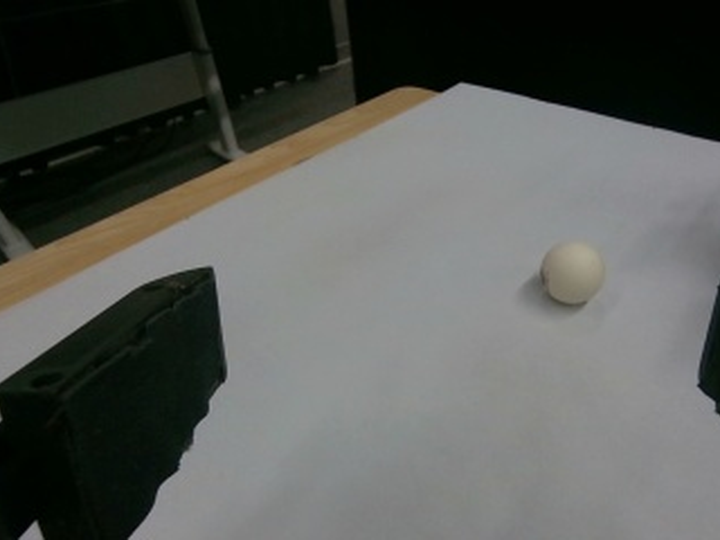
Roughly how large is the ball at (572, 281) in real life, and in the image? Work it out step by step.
True span ≈ 3.9 cm
Edges: (572, 241), (572, 304)
Span in pixels = 304 - 241 = 63 px
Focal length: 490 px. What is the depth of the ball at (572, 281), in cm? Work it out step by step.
Depth = focal length × true span / span in pixels = 490 × 3.9 / 63 = 30.3 cm
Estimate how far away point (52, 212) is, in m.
1.639
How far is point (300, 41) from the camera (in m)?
2.494
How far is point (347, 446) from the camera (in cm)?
24.4
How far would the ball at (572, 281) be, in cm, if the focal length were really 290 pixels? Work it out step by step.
Depth = focal length × true span / span in pixels = 290 × 3.9 / 63 = 18.0 cm
